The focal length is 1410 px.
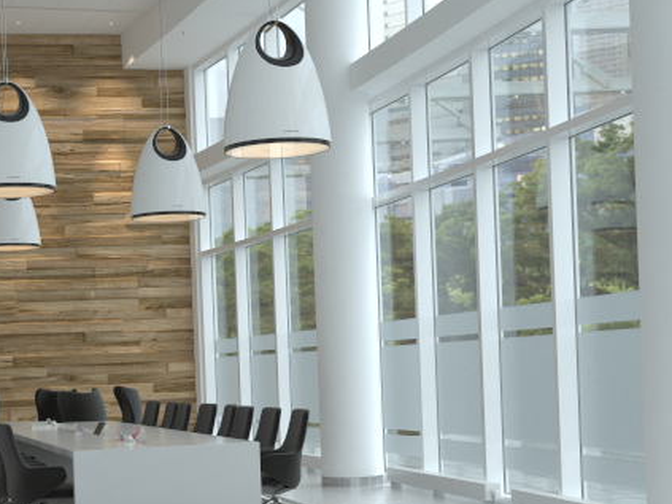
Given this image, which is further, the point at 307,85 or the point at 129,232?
the point at 129,232

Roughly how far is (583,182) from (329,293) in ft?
14.3

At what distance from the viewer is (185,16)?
19598 mm

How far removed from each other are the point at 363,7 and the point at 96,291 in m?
8.04

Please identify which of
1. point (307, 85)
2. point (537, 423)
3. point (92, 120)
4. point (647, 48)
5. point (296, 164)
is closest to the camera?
point (647, 48)

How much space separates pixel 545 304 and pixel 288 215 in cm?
739

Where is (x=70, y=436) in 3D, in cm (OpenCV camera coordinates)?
(-253, 176, 1323)

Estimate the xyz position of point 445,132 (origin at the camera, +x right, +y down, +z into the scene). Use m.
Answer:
(1.08, -1.18, 14.65)

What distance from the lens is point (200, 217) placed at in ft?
53.4

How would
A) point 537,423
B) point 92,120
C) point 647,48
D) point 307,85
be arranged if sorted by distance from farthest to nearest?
1. point 92,120
2. point 537,423
3. point 307,85
4. point 647,48

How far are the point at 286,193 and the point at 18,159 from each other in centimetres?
693

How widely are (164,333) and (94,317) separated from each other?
3.77 feet

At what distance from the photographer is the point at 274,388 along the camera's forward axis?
19935 millimetres

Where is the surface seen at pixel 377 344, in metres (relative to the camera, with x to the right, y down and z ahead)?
(0.47, 1.07, 16.44)

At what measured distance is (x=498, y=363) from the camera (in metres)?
13.4

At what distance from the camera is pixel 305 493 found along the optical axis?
14626 millimetres

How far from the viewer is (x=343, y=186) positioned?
51.1ft

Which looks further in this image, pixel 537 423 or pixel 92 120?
pixel 92 120

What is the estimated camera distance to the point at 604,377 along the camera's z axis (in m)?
11.4

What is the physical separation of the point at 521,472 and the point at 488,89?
11.7ft

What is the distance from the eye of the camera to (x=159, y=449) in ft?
35.7

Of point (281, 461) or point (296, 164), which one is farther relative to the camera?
point (296, 164)

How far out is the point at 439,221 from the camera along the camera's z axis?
584 inches
